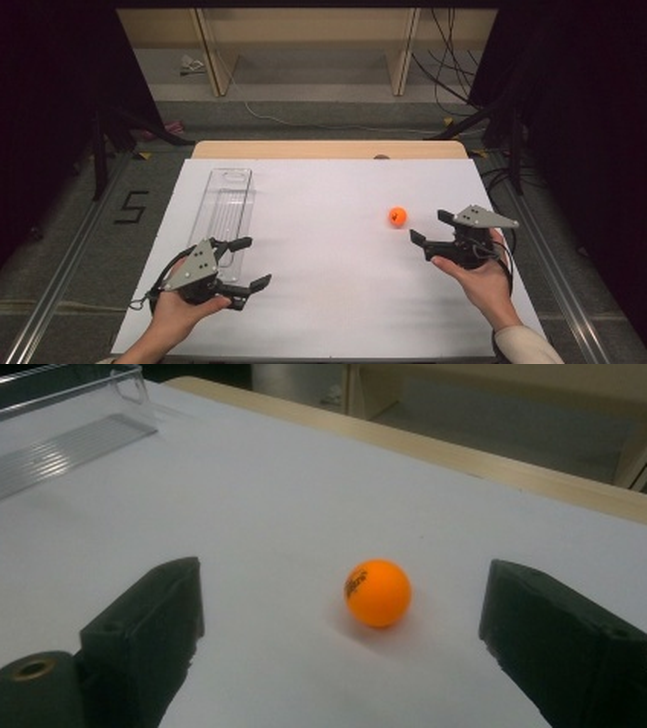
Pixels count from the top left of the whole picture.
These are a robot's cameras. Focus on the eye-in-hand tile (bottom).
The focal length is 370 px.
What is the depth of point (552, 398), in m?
1.287
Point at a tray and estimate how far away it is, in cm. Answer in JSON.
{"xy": [43, 424], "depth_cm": 35.0}
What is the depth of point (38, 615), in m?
0.247
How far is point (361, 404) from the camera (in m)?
1.849
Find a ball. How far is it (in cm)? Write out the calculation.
Pixel: (378, 592)
Edge pixels: (377, 559), (377, 628)
Size in pixels = 628 - 559 = 69 px
Real size ≈ 4.1 cm
Depth = focal length · real size / size in pixels = 370 · 4.1 / 69 = 22.0 cm
